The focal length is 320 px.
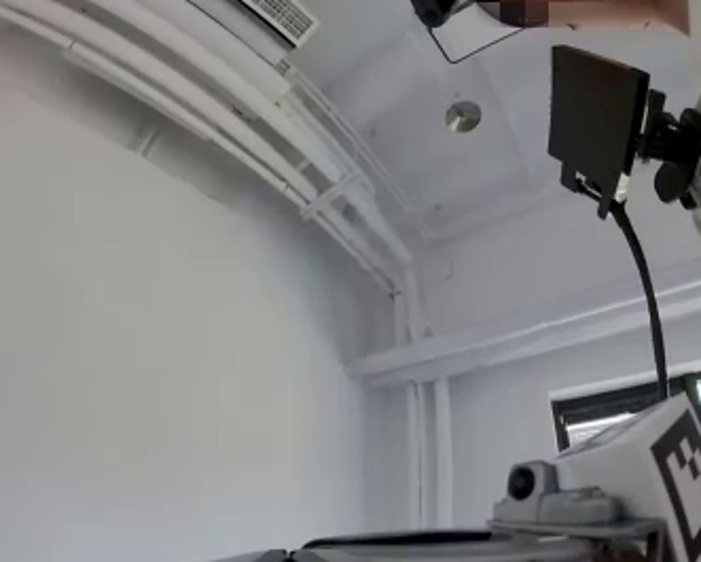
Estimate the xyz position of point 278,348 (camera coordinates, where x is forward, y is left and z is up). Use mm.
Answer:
(1678, 385, -359)

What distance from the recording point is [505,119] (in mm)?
2127

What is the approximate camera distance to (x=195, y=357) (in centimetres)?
124.0

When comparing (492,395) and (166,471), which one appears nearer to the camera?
(166,471)

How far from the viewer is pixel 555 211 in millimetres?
2287

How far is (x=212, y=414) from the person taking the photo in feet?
3.89

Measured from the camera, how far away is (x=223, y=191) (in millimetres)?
1826

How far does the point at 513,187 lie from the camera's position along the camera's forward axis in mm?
2470

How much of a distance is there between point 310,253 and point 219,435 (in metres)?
1.45

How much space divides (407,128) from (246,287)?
58.67 inches

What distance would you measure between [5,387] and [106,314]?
0.46 metres

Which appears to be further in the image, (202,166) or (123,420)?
(202,166)

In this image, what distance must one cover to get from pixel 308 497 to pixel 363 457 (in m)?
0.60

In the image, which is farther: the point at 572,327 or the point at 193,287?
the point at 572,327

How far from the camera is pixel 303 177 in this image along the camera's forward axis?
6.021 feet

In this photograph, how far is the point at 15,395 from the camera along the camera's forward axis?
613 mm

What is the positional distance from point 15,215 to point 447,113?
2112 millimetres

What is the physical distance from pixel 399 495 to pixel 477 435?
0.65 meters

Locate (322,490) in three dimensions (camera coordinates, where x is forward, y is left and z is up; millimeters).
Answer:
(1525, 113, -1158)

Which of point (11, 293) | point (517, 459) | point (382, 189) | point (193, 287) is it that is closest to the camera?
point (11, 293)

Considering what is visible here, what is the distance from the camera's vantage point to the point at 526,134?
7.142 ft

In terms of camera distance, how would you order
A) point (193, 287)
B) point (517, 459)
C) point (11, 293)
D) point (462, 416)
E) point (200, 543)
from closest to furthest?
point (11, 293) → point (200, 543) → point (193, 287) → point (517, 459) → point (462, 416)

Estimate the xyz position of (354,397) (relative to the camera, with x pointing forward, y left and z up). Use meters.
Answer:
(2.095, -0.048, -0.782)
